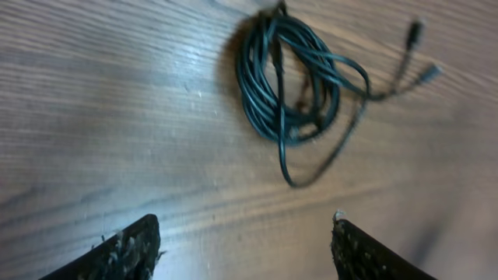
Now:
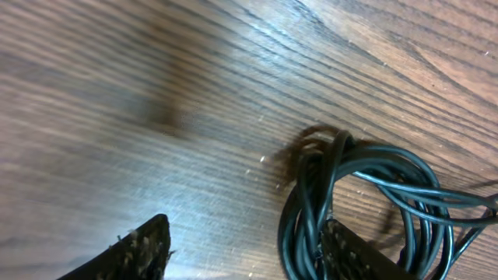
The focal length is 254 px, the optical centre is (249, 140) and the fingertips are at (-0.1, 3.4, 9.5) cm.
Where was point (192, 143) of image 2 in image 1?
[151, 91]
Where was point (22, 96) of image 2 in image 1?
[24, 77]
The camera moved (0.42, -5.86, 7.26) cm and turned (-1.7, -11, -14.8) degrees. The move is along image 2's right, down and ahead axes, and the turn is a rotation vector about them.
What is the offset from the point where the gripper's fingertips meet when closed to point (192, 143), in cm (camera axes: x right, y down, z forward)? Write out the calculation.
Match in image 1: (151, 91)
Lens distortion: small
Corrected for the turn = (151, 91) rotated by (1.7, 11, 14.8) degrees = (219, 69)
Disparity in y = 69 − 143 = -74 px
Pixels from centre = 69 − 140 = -71 px
Depth = (focal length × move down − pixels from centre × move ahead) ÷ disparity = (254 × (-5.86) − (-71) × 7.26) ÷ (-74) = (-1488.44 − (-515.46)) ÷ (-74) = -972.98 ÷ (-74) = 13.1 cm
Right of the camera = (x − centre x) × depth ÷ focal length = (192 − 249) × 13.1 ÷ 254 = -2.9 cm
Down from the camera = (y − centre y) × depth ÷ focal length = (143 − 140) × 13.1 ÷ 254 = 0.2 cm
Offset = (right, down, depth) − fingertips = (-2.9, 0.2, 13.1) − (-0.1, 3.4, 9.5) = (-2.8, -3.2, 3.6) cm
If I closed now, would that point be between the fingertips? no
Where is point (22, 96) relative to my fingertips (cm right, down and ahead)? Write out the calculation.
Match in image 1: (24, 77)
Lens distortion: small
Corrected for the turn = (24, 77) rotated by (1.7, 11, 14.8) degrees = (118, 34)
Disparity in x = 118 − 22 = 96 px
Pixels from centre = 118 − 249 = -131 px
Depth = (focal length × move right − pixels from centre × move ahead) ÷ disparity = (254 × 0.42 − (-131) × 7.26) ÷ 96 = (106.68 − (-951.06)) ÷ 96 = 1057.74 ÷ 96 = 11.0 cm
Right of the camera ≈ -10.0 cm
Down from the camera ≈ -1.9 cm
Offset = (right, down, depth) − fingertips = (-10.0, -1.9, 11.0) − (-0.1, 3.4, 9.5) = (-9.9, -5.3, 1.5) cm
If I closed now, would that point be between the fingertips? no
